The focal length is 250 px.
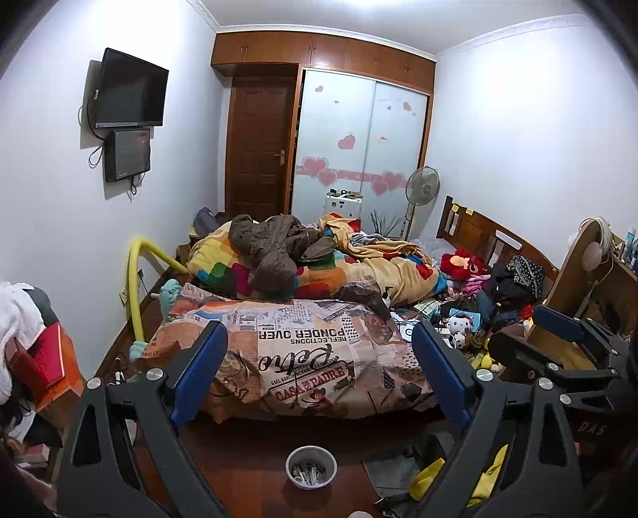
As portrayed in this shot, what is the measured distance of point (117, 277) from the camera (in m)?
1.11

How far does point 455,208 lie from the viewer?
1875 millimetres

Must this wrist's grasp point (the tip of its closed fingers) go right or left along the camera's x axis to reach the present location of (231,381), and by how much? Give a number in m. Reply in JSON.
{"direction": "left", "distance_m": 0.288}

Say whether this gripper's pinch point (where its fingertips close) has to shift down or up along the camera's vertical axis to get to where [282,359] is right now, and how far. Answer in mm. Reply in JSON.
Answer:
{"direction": "down", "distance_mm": 315}

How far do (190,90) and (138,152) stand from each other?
106.8cm

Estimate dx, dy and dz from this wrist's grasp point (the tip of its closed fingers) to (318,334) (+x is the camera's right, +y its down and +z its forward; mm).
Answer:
(-3, 262, 769)

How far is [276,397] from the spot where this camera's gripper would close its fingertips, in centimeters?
73.4

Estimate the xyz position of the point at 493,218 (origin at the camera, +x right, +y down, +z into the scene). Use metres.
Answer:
(1.298, -0.284, 1.481)

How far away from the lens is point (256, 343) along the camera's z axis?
0.82 metres

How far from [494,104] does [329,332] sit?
2.06 metres

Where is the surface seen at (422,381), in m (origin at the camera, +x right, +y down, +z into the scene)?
(0.409, 0.497, 0.821)

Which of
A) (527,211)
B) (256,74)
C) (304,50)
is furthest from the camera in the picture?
(256,74)

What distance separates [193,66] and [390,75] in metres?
2.05

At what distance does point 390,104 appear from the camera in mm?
2277

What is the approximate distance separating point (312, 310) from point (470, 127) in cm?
203.8

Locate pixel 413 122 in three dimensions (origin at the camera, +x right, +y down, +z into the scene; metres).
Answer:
(1.084, -1.542, 2.384)

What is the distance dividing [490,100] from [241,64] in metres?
2.49

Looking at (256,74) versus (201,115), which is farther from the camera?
(256,74)

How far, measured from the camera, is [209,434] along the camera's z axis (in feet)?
2.67

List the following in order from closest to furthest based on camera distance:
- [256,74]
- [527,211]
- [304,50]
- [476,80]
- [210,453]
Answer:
1. [210,453]
2. [527,211]
3. [476,80]
4. [304,50]
5. [256,74]

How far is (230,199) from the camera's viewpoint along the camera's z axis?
10.501 ft

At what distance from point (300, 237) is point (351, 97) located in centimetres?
196.4

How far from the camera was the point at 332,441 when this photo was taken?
2.914ft

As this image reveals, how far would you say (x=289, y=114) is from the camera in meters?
2.76

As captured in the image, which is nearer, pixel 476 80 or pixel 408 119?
pixel 476 80

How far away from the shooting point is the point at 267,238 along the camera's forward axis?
1.16 meters

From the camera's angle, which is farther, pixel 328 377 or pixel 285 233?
pixel 285 233
